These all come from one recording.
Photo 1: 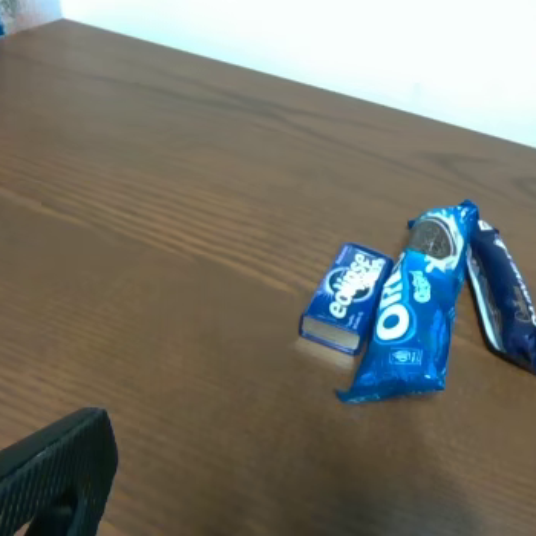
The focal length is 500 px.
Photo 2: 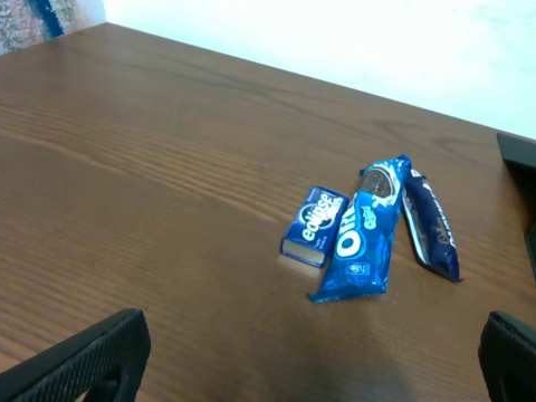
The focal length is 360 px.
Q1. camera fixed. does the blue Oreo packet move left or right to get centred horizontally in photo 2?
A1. Left.

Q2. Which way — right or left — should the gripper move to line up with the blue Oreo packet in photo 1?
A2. Right.

